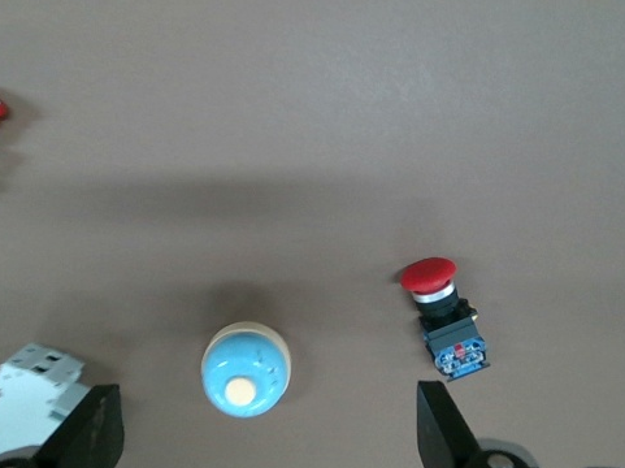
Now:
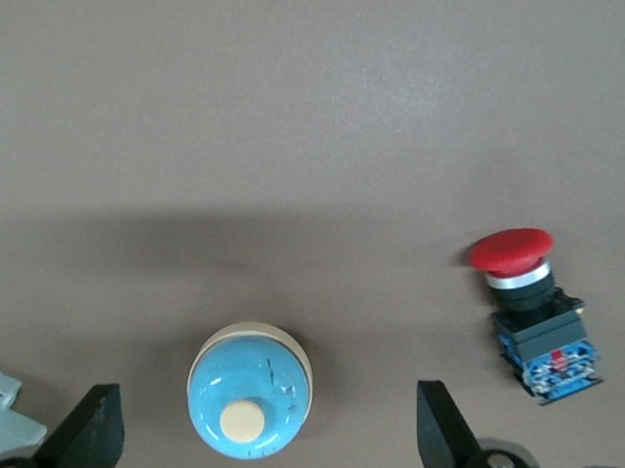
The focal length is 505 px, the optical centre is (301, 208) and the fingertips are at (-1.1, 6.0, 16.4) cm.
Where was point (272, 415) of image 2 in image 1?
[260, 387]
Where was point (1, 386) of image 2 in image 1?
[71, 366]
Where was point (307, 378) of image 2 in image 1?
[285, 362]
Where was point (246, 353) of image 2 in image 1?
[243, 345]
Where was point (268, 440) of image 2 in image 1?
[258, 404]
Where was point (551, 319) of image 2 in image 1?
[455, 322]
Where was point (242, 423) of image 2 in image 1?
[240, 392]
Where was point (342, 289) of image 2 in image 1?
[312, 298]
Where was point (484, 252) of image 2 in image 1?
[410, 276]
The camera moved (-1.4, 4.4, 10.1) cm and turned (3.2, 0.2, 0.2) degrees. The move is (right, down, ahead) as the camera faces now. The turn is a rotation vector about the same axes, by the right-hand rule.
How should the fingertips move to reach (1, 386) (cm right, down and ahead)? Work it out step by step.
Same point in image 1: (71, 366)
Lens distortion: small
Corrected for the turn = (71, 366) rotated by (-3.2, -0.2, -0.2) degrees = (65, 399)
Shift in x = 65 - 1 = 64 px
Pixels from centre = 65 - 301 = -236 px
Depth = (focal length * move right - pixels from centre * move ahead) / shift = (505 * (-1.4) - (-236) * 10.1) / 64 = (-707 - (-2383.6)) / 64 = 1676.6 / 64 = 26.2 cm
Right of the camera ≈ -15.8 cm
Down from the camera ≈ 9.3 cm
From the fingertips = (right, down, depth) - fingertips = (-15.8, 9.3, 26.2) - (-1.1, 6.0, 16.4) = (-14.7, 3.3, 9.8) cm
Would closing now pinch that exact spot? no
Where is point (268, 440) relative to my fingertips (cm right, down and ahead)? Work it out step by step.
Same point in image 1: (258, 404)
Lens distortion: small, but the parallax is too slight for a reliable depth
Depth by eye ≈ 23.1 cm
Right of the camera = (x - centre x) * depth / focal length = (268 - 301) * 23.1 / 505 = -1.5 cm
Down from the camera = (y - centre y) * depth / focal length = (440 - 208) * 23.1 / 505 = 10.6 cm
From the fingertips = (right, down, depth) - fingertips = (-1.5, 10.6, 23.1) - (-1.1, 6.0, 16.4) = (-0.4, 4.6, 6.7) cm
Would closing now pinch that exact spot? no
